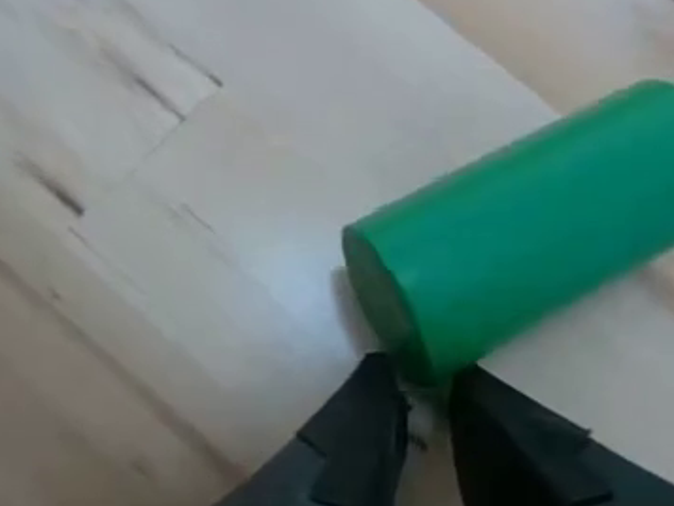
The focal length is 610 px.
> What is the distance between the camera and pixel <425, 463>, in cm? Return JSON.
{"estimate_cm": 10.5}
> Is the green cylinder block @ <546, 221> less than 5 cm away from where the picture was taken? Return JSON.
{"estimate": false}
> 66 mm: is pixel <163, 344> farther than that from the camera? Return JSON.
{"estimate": true}
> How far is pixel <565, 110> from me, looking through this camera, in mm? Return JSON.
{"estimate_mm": 129}
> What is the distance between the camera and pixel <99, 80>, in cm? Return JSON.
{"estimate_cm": 12.5}
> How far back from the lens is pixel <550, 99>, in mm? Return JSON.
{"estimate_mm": 130}
